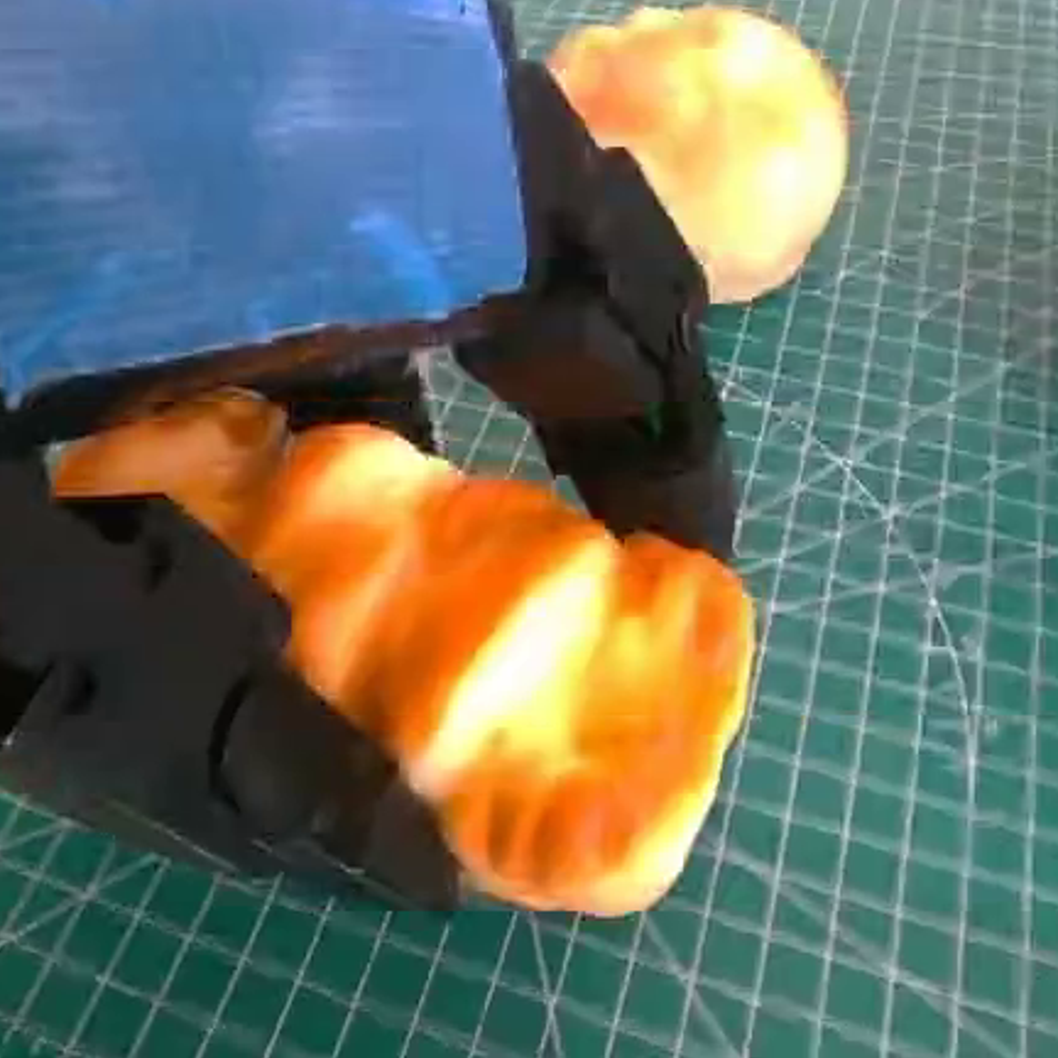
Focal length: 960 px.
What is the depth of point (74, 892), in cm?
15.5
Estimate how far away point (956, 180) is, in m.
0.258
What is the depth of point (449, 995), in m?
0.145
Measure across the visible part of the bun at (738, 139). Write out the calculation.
Physical size: about 6.6 cm
Edge pixels: (644, 8), (811, 241)
Apparent size = sqrt((811 - 644)^2 + (241 - 8)^2) = 287 px
